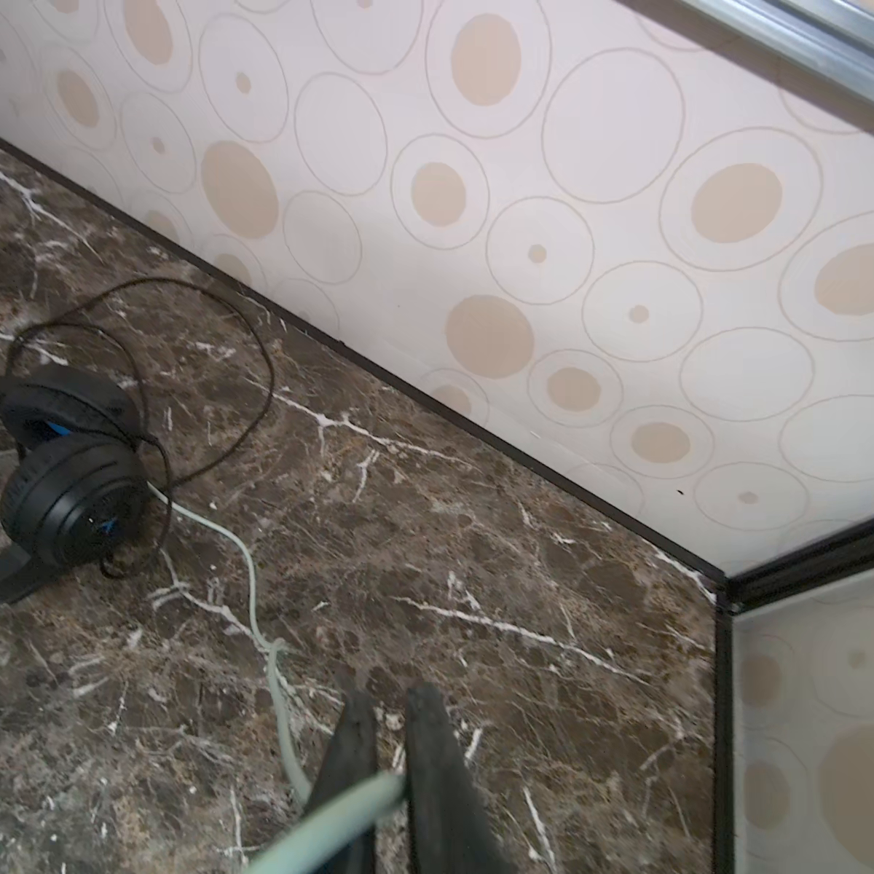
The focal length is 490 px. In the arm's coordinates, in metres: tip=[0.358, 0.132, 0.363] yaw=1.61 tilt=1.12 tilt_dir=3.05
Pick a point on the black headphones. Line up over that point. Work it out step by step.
Black headphones: at (75, 496)
Going straight down, the gripper lands at: (262, 793)
Gap right in the image ≈ -0.160 m
Gap up in the image ≈ 0.159 m
Image right, in the arm's axes = (cos(yaw), sin(yaw)) = (cos(1.61), sin(1.61)) = (-0.039, 0.999)
Image up, in the arm's axes = (-sin(yaw), cos(yaw)) = (-0.999, -0.039)
Move = gap right · image right + gap up · image up = -0.160 · (-0.039, 0.999) + 0.159 · (-0.999, -0.039) = (-0.153, -0.166) m
New position = tip + move = (0.358, 0.132) + (-0.153, -0.166) = (0.205, -0.034) m
Distance to move = √((-0.153)² + (-0.166)²) = 0.226 m
Lined up to begin with (within 0.02 m)? 0.226 ≥ 0.02, so no
